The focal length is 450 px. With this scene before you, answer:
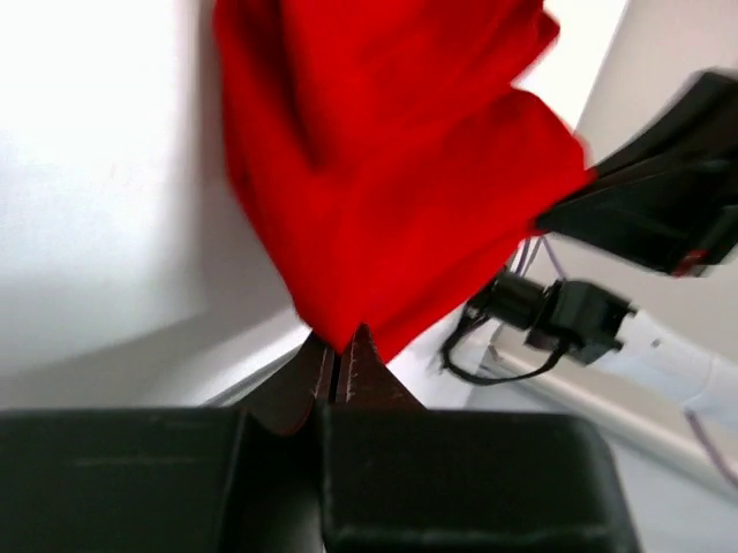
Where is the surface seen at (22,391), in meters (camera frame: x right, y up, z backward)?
(-0.079, -0.026, -0.104)

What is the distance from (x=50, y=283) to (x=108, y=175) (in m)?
0.03

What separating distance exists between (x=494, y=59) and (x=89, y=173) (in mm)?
167

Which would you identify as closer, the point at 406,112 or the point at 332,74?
the point at 332,74

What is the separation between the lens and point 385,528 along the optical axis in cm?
2.9

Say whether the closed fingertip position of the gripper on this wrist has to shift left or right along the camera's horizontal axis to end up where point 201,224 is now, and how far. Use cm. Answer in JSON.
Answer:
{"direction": "left", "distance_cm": 4.0}

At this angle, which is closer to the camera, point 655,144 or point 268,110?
point 268,110

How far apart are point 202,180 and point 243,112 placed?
0.070 ft

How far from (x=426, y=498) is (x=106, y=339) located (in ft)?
0.37

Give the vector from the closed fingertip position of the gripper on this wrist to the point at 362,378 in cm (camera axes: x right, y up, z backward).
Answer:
(0.6, -0.4, 5.5)

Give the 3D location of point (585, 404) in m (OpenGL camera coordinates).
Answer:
(0.394, -0.218, -0.788)

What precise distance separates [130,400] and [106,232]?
5.7cm

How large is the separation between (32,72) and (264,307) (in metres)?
0.11

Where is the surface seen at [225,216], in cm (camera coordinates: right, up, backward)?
(-4.0, 1.9, -13.5)

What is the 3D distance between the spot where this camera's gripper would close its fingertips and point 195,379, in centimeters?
5.6

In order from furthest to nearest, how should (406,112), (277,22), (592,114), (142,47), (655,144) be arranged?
(592,114) → (655,144) → (406,112) → (277,22) → (142,47)

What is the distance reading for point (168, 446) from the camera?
0.03 m

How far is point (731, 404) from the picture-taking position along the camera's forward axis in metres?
0.43

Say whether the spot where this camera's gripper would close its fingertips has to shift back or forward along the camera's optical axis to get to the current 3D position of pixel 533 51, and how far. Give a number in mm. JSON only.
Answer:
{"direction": "forward", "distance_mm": 62}

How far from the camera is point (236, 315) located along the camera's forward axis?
16.2 centimetres

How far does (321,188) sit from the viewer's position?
0.449 ft

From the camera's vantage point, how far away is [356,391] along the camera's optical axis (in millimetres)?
87

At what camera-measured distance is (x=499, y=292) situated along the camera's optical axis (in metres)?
0.52

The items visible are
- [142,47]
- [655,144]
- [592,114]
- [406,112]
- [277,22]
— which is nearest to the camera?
[142,47]

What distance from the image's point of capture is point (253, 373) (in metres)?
0.19

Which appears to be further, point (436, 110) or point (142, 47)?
point (436, 110)

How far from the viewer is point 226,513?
3.7cm
